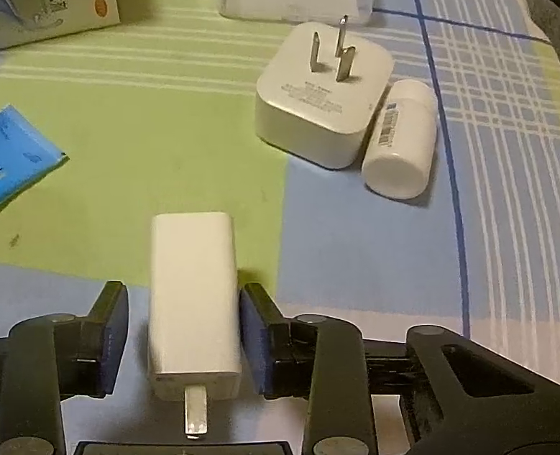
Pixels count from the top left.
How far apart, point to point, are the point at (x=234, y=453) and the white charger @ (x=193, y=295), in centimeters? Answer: ~7.6 cm.
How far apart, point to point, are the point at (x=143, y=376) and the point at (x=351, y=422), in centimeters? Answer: ~12.7 cm.
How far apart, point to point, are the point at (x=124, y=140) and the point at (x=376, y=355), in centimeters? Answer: ~17.0 cm.
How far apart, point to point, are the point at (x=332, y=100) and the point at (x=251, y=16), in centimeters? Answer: ~9.1 cm.
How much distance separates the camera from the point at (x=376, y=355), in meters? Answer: ~0.093 m.
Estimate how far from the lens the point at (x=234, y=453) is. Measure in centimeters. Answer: ~6.2 cm.
